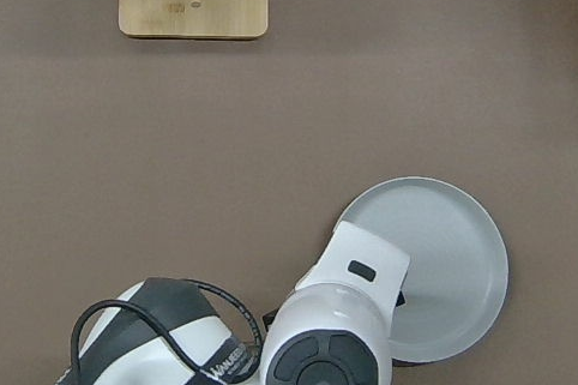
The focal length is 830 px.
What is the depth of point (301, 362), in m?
0.502
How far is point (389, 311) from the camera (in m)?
0.634
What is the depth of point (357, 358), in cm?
50.4
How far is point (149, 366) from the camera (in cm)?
54.3
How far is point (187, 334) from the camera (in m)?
0.560
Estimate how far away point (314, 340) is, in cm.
50.7
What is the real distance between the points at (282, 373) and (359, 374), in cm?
4.6
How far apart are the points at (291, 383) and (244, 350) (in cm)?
8.7
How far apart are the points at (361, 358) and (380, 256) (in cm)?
15.2
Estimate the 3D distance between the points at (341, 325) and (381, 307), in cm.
12.9
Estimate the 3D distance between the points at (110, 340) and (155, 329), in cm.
3.1
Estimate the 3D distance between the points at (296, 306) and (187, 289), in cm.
7.9
